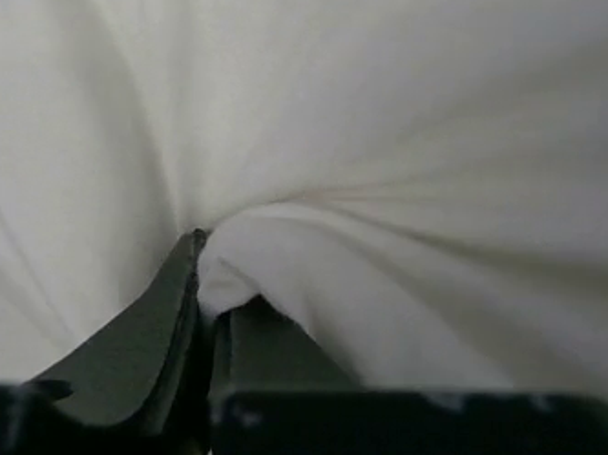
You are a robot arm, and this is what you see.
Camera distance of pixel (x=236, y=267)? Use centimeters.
12.4 cm
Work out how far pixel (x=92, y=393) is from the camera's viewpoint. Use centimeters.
7.3 cm
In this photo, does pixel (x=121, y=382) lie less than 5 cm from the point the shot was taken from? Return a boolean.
false
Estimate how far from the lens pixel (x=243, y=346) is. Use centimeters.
9.1 cm
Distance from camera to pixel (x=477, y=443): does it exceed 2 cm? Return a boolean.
true
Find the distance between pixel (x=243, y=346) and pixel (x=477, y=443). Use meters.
0.058 m
